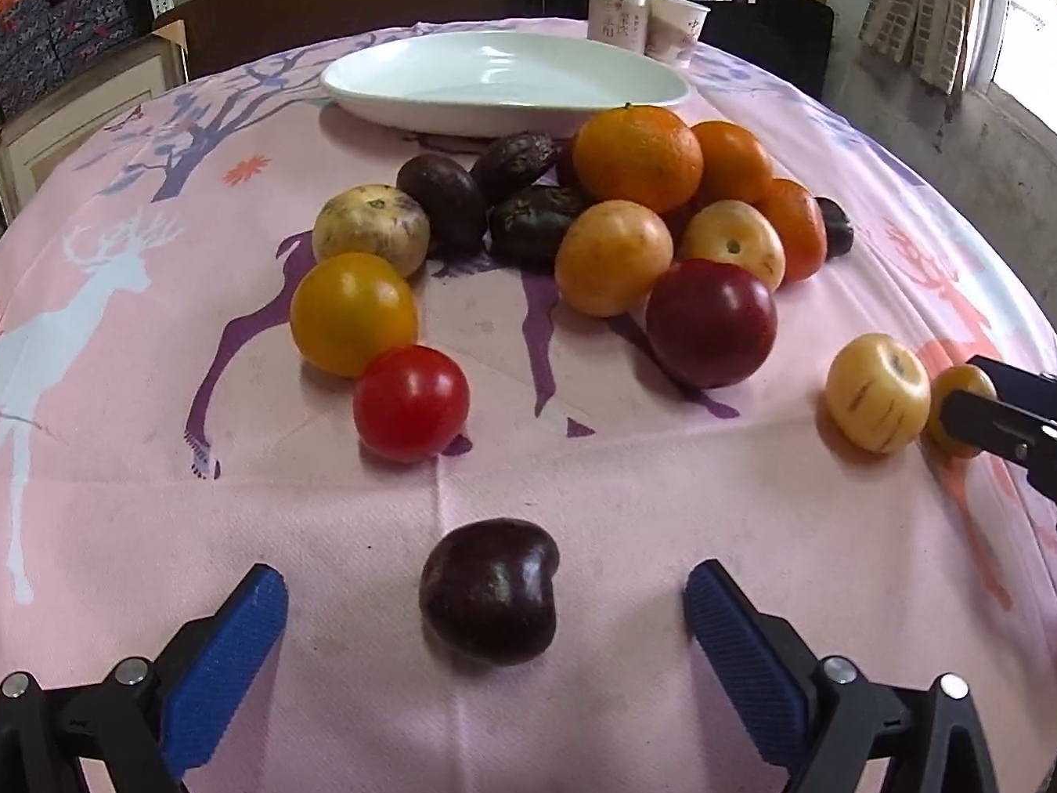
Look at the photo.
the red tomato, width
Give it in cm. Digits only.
3.0
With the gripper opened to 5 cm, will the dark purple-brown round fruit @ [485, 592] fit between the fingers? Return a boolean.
true
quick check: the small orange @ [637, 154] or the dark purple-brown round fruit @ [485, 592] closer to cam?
dark purple-brown round fruit
